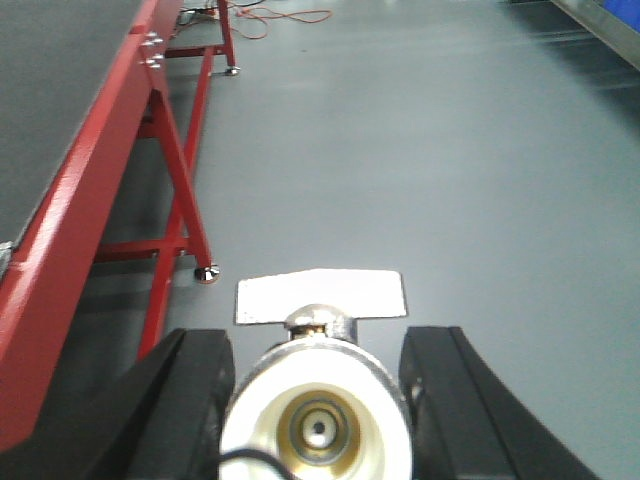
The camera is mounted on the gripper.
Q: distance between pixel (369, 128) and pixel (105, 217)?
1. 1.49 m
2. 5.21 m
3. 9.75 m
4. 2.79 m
1
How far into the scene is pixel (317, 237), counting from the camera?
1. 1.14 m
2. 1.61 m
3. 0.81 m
2
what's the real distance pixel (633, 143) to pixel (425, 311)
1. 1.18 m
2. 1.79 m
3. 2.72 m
1
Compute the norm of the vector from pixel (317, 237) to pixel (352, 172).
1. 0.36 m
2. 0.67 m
1
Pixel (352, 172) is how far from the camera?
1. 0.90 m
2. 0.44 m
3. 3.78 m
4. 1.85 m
4
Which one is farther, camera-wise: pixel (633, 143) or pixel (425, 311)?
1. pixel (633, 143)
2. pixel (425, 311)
1
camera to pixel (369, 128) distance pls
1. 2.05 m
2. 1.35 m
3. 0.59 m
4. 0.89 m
1
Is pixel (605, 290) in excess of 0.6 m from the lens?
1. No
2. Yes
2
